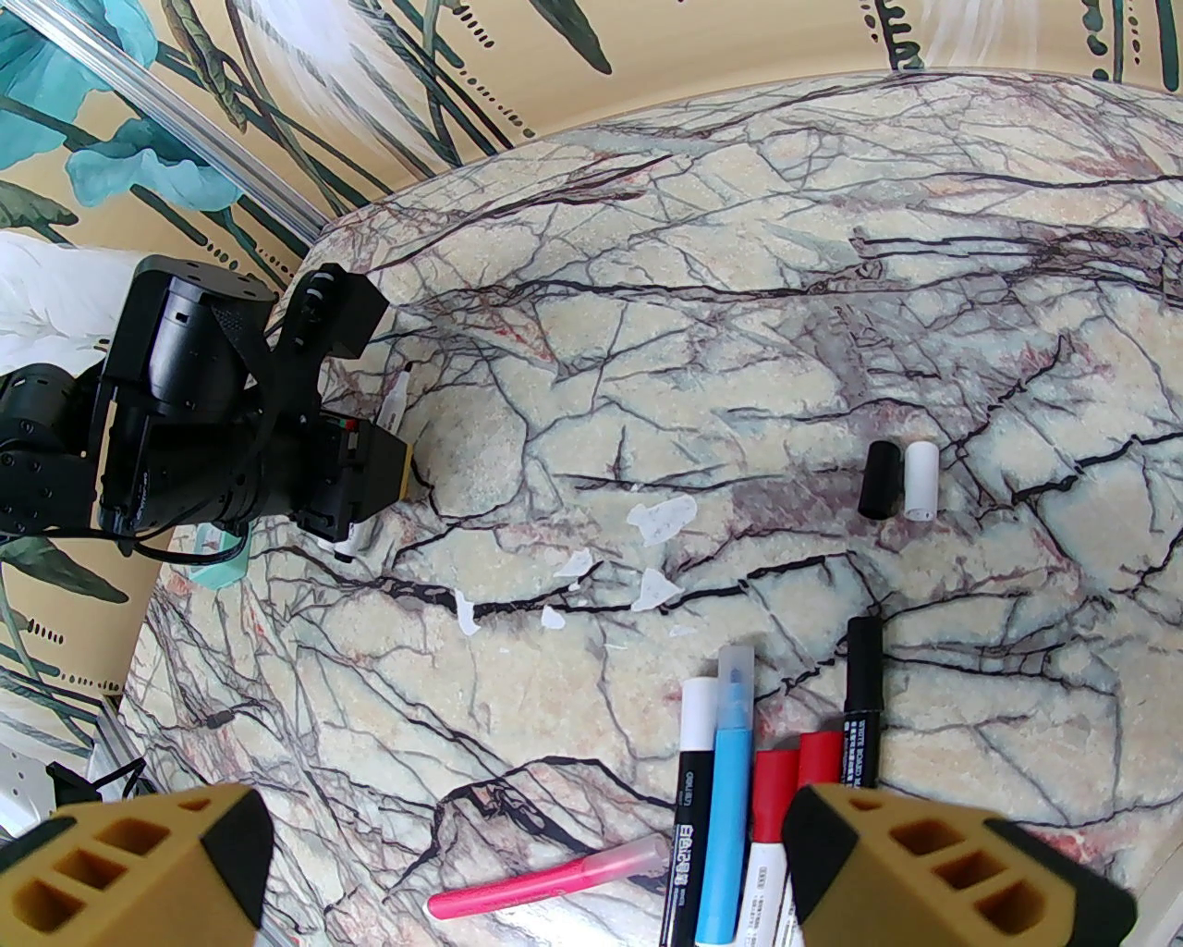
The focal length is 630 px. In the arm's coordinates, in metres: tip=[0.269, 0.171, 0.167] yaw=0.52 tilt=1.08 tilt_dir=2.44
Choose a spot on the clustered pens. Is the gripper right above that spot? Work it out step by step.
Clustered pens: pixel (731, 786)
Spot straight below the gripper: (768, 771)
Gap right in the picture ~ -0.013 m
Gap up in the picture ~ -0.004 m
Picture right, in the arm's axes = (cos(yaw), sin(yaw)) = (cos(0.52), sin(0.52)) = (0.868, 0.497)
Picture up, in the arm's axes = (-sin(yaw), cos(yaw)) = (-0.497, 0.868)
Move = gap right * picture right + gap up * picture up = -0.013 * (0.868, 0.497) + (-0.004) * (-0.497, 0.868) = (-0.009, -0.010) m
New position = tip + move = (0.269, 0.171) + (-0.009, -0.010) = (0.260, 0.161) m
Length of the move = sqrt((-0.009)**2 + (-0.010)**2) = 0.013 m
Lined up (within 0.02 m)? 0.013 < 0.02, so yes
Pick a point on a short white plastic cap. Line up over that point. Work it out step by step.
Short white plastic cap: pixel (920, 482)
Spot straight below the gripper: (768, 771)
Gap right in the picture ~ 0.083 m
Gap up in the picture ~ 0.102 m
Picture right, in the arm's axes = (cos(yaw), sin(yaw)) = (cos(0.52), sin(0.52)) = (0.868, 0.497)
Picture up, in the arm's axes = (-sin(yaw), cos(yaw)) = (-0.497, 0.868)
Move = gap right * picture right + gap up * picture up = 0.083 * (0.868, 0.497) + 0.102 * (-0.497, 0.868) = (0.021, 0.130) m
New position = tip + move = (0.269, 0.171) + (0.021, 0.130) = (0.290, 0.301) m
Length of the move = sqrt(0.021**2 + 0.130**2) = 0.132 m
Already lined up (within 0.02 m)? 0.132 >= 0.02, so no
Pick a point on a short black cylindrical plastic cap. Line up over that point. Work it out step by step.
Short black cylindrical plastic cap: pixel (880, 479)
Spot straight below the gripper: (768, 771)
Gap right in the picture ~ 0.066 m
Gap up in the picture ~ 0.109 m
Picture right, in the arm's axes = (cos(yaw), sin(yaw)) = (cos(0.52), sin(0.52)) = (0.868, 0.497)
Picture up, in the arm's axes = (-sin(yaw), cos(yaw)) = (-0.497, 0.868)
Move = gap right * picture right + gap up * picture up = 0.066 * (0.868, 0.497) + 0.109 * (-0.497, 0.868) = (0.003, 0.127) m
New position = tip + move = (0.269, 0.171) + (0.003, 0.127) = (0.272, 0.298) m
Length of the move = sqrt(0.003**2 + 0.127**2) = 0.127 m
Already lined up (within 0.02 m)? 0.127 >= 0.02, so no
